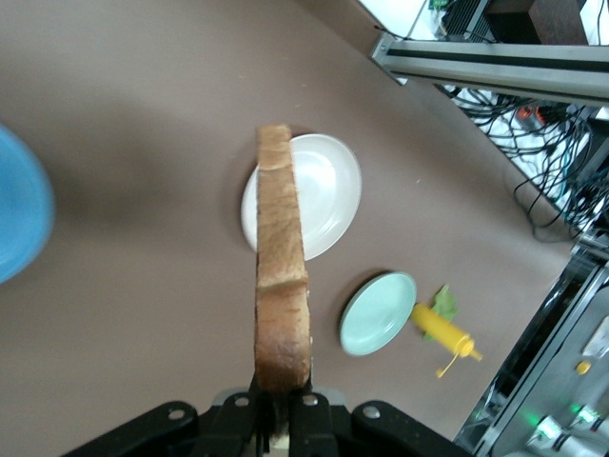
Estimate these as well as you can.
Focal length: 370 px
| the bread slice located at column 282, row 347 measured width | 1.7 centimetres |
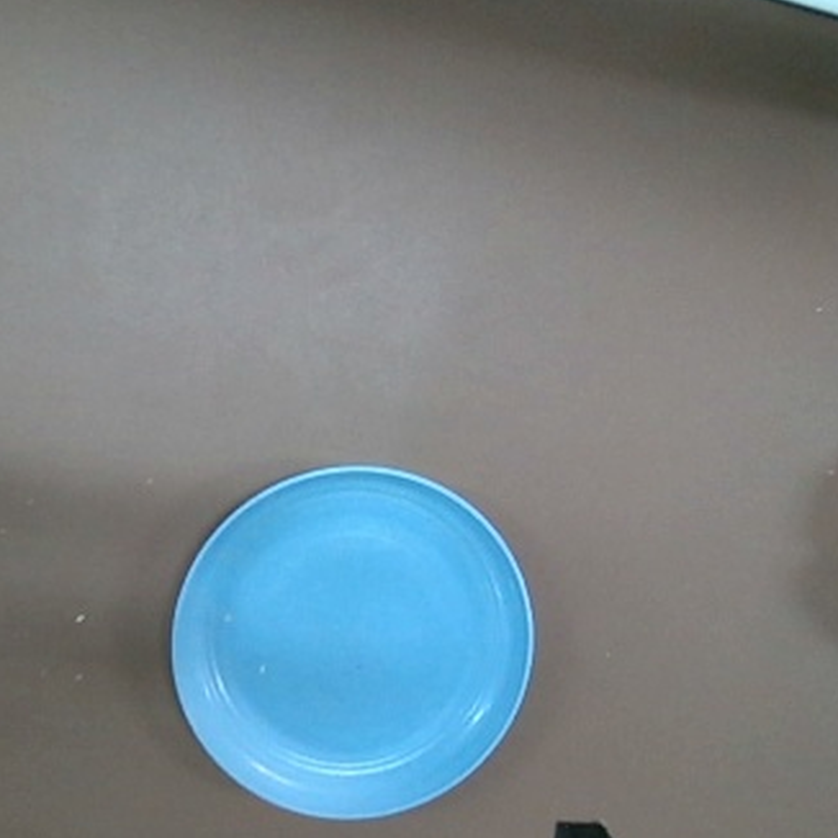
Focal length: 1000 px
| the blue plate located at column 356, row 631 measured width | 20.0 centimetres |
